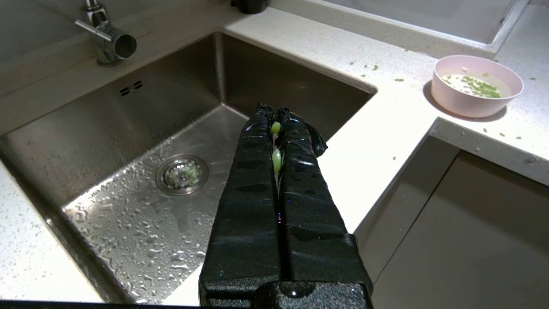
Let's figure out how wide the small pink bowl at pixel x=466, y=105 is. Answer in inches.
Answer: 4.8
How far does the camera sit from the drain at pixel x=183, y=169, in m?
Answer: 0.721
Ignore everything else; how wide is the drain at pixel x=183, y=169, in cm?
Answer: 11.5
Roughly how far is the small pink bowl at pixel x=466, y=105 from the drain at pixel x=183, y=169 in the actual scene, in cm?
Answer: 54.2
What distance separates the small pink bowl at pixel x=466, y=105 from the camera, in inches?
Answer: 18.2
